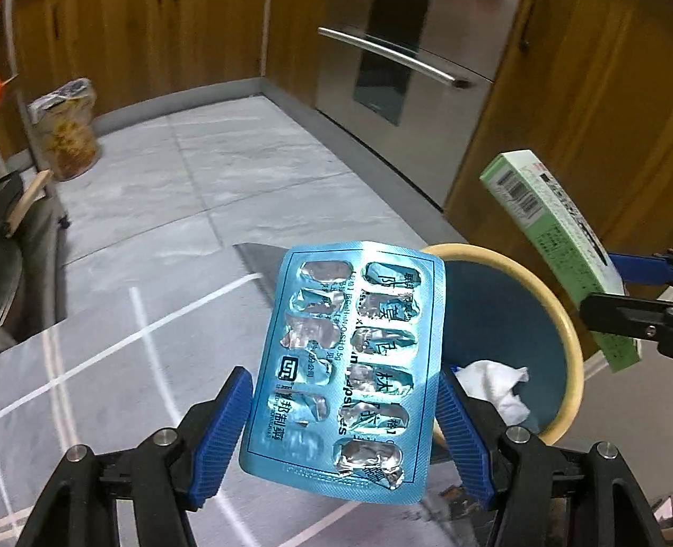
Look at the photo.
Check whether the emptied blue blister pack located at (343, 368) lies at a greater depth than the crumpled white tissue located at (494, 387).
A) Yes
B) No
B

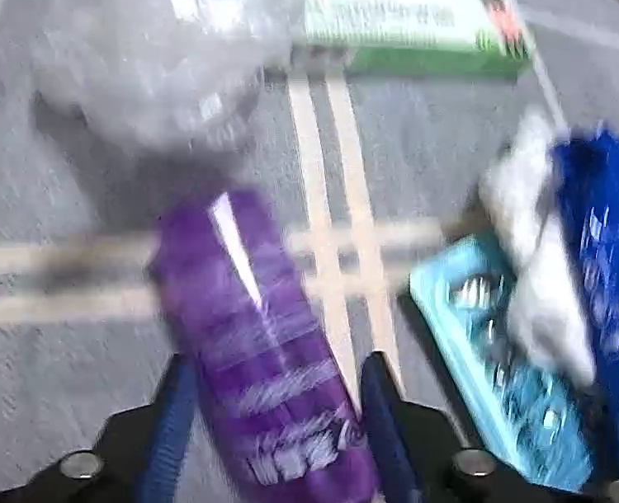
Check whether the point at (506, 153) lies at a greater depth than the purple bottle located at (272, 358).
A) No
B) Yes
B

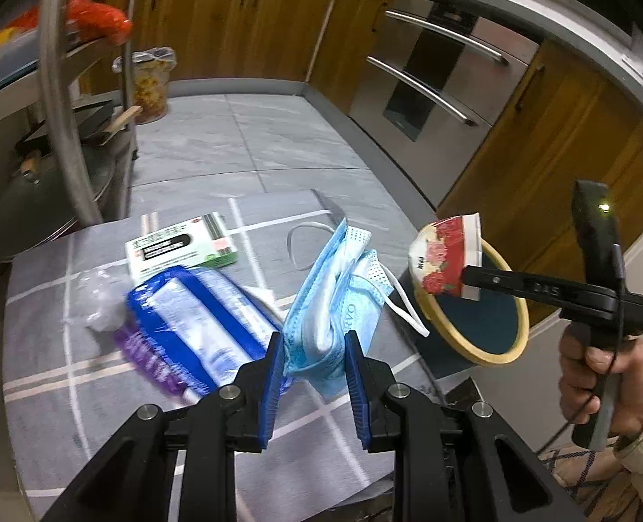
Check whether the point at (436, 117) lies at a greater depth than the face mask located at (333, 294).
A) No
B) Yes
B

